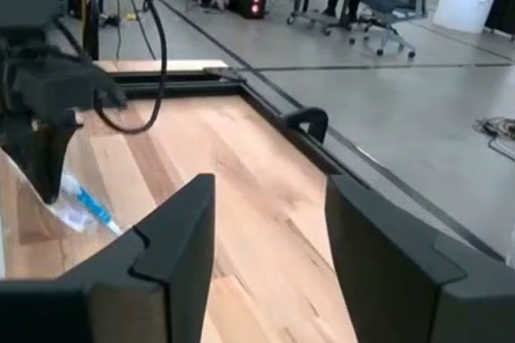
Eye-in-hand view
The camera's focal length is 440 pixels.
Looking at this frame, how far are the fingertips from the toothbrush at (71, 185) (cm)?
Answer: 40.4 centimetres
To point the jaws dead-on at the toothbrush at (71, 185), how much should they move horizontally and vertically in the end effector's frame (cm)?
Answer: 17.9 centimetres left, then 17.7 centimetres down
